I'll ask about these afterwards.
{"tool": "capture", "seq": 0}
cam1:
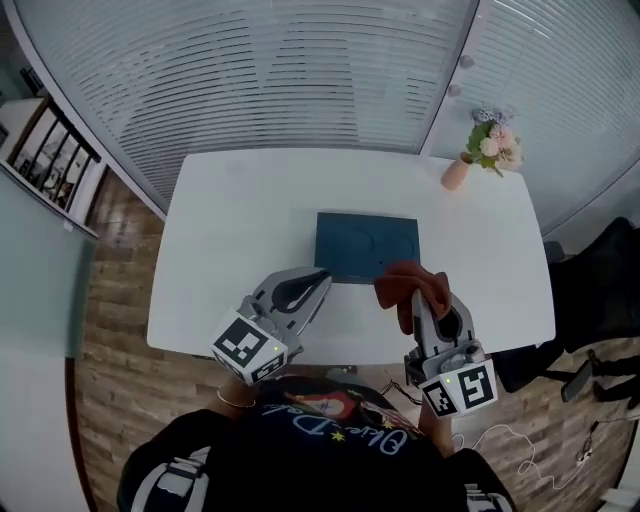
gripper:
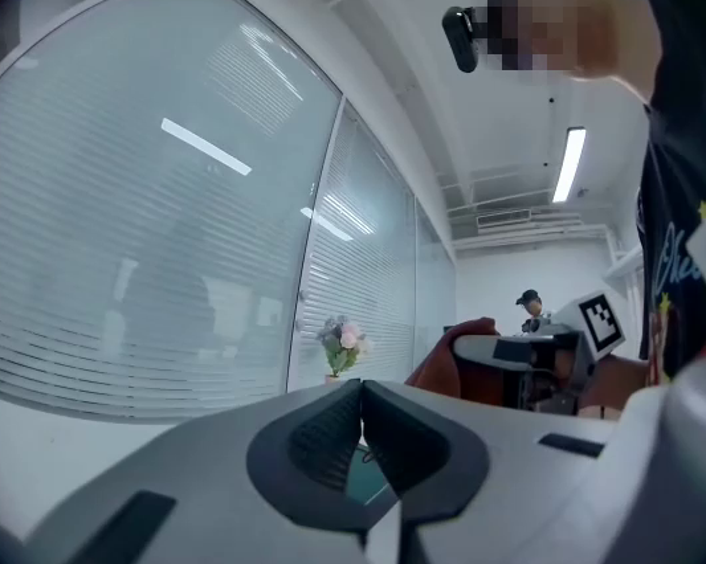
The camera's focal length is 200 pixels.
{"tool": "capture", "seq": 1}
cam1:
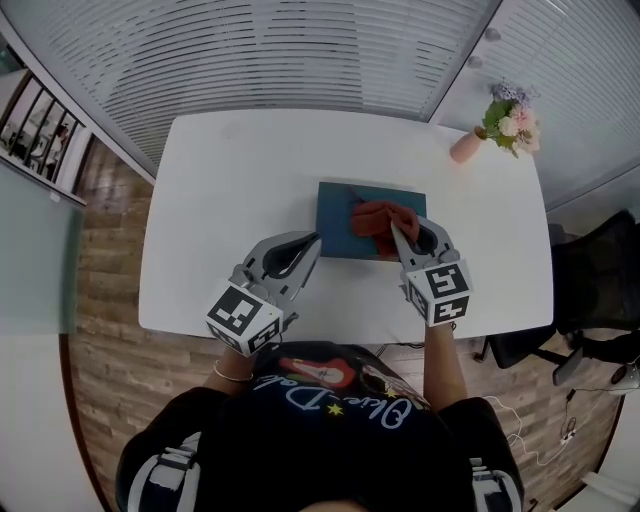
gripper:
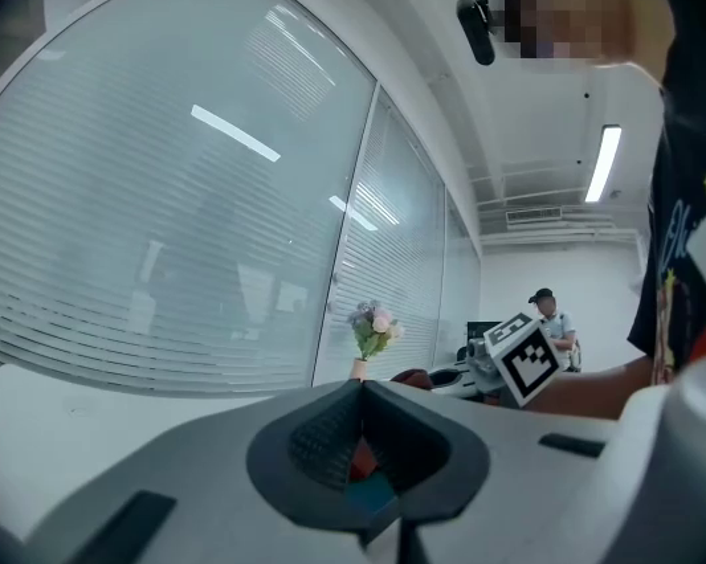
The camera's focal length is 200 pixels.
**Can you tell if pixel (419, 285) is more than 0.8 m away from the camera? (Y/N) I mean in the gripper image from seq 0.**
Y.

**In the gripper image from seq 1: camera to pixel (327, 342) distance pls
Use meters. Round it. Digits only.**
0.6

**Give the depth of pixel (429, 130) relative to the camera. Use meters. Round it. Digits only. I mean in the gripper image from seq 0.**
2.1

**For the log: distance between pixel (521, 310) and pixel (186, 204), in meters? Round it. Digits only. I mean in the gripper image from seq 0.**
4.1

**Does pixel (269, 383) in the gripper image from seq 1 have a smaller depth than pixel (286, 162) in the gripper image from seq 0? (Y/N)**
Y.

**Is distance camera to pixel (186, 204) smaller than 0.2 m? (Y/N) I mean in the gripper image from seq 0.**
N.

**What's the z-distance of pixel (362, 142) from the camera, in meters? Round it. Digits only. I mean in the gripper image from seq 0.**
1.1

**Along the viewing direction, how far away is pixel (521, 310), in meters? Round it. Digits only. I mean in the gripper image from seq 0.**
2.8

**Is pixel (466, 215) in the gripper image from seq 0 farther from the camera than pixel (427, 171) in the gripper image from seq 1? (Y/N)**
Y.

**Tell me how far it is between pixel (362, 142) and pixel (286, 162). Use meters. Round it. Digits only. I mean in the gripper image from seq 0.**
0.7

